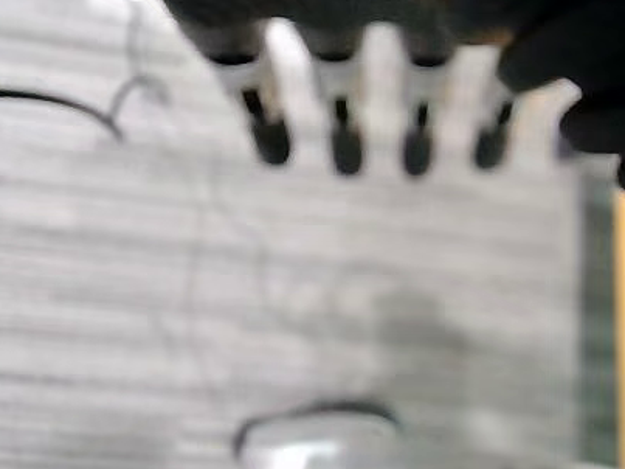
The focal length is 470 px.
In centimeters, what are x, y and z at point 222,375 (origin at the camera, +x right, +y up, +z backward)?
(-10.7, -16.9, -56.4)

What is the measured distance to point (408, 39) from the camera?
0.11 meters

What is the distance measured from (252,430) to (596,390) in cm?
43.8

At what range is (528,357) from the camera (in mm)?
575

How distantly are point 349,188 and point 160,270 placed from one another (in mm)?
265

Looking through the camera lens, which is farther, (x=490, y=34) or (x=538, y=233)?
(x=538, y=233)

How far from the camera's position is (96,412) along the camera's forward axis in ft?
1.80

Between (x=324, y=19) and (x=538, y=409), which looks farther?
(x=538, y=409)

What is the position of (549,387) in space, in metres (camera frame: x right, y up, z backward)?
(0.304, -0.196, -0.564)

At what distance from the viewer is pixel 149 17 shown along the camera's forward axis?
2.307 ft

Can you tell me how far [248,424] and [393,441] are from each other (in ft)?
0.56

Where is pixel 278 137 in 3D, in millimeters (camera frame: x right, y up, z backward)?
(-10, 30, -152)

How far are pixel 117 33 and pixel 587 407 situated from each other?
31.48 inches

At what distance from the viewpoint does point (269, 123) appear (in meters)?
0.14

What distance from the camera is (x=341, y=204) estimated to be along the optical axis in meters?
0.63

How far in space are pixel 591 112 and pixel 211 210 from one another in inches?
22.79

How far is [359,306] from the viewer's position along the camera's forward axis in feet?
1.94

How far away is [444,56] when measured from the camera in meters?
0.12

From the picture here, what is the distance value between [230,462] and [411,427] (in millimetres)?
216

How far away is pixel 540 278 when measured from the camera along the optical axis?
0.61 m
